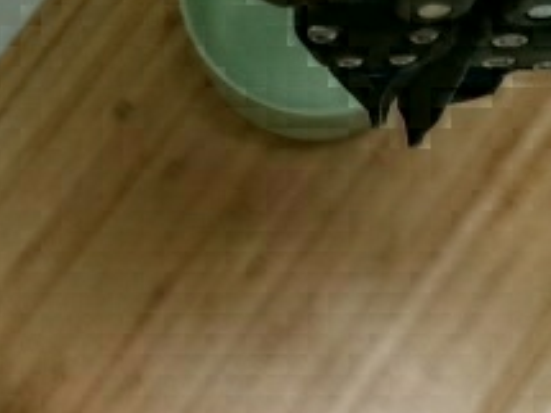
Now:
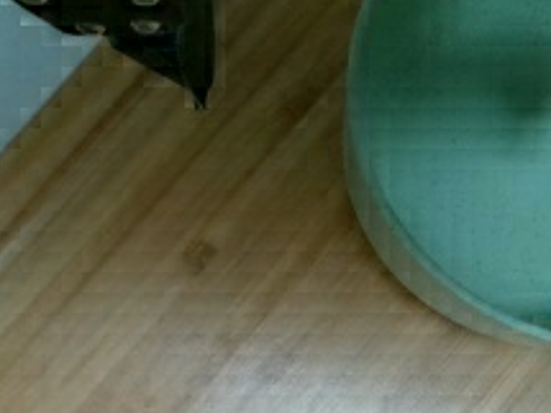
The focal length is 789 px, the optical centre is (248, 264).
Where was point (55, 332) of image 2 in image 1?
[39, 159]
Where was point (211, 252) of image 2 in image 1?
[130, 108]
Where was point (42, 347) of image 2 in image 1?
[32, 168]
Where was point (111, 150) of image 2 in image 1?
[66, 50]
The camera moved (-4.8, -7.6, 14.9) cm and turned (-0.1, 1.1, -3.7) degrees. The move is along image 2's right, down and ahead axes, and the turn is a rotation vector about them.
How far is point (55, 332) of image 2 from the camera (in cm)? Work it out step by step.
Match in image 1: (39, 159)
Lens distortion: small
Without the rotation = (39, 159) rotated by (0.1, -1.1, 3.7) degrees = (30, 143)
Disparity in y = 143 - 332 = -189 px
Pixels from centre = 143 - 264 = -121 px
Depth = (focal length · move down - pixels from centre · move ahead) / disparity = (789 · (-7.6) - (-121) · 14.9) / (-189) = (-5996.4 - (-1802.9)) / (-189) = -4193.5 / (-189) = 22.2 cm
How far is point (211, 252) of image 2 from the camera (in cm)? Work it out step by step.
Match in image 1: (130, 108)
Lens distortion: small
Without the rotation = (130, 108) rotated by (0.1, -1.1, 3.7) degrees = (125, 98)
Disparity in y = 98 - 252 = -154 px
Pixels from centre = 98 - 264 = -166 px
Depth = (focal length · move down - pixels from centre · move ahead) / disparity = (789 · (-7.6) - (-166) · 14.9) / (-154) = (-5996.4 - (-2473.4)) / (-154) = -3523 / (-154) = 22.9 cm
